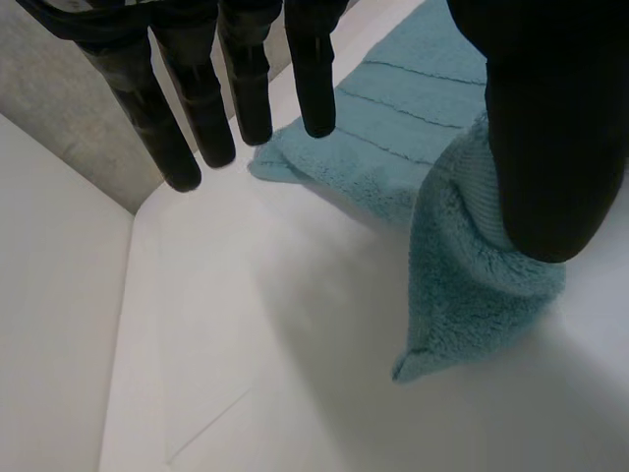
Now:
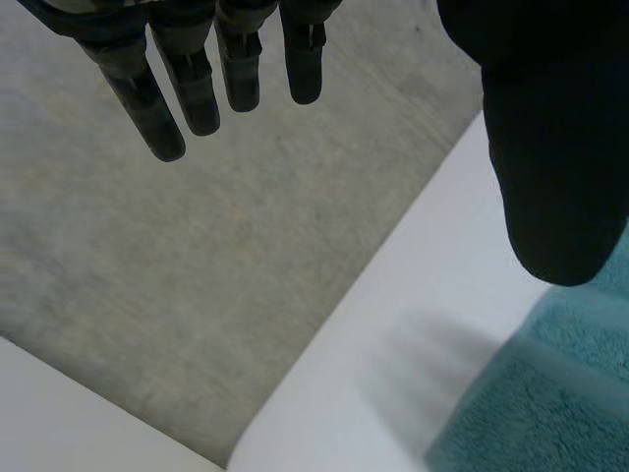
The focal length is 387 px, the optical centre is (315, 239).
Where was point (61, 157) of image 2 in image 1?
out of view
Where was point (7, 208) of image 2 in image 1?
out of view
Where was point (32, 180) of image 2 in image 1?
out of view
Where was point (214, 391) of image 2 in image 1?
[130, 155]
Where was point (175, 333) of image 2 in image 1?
[98, 97]
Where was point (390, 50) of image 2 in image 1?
out of view
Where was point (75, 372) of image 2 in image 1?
[0, 108]
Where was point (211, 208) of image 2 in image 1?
out of view
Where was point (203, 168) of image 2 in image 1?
out of view
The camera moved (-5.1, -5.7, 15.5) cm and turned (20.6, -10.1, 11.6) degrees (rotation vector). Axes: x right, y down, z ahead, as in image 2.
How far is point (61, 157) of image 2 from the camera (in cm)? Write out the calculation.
Match in image 1: out of view, so can't triangulate
Estimated depth ≈ 47.5 cm
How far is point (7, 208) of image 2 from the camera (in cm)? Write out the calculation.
Match in image 1: out of view, so can't triangulate
Estimated depth ≈ 46.6 cm
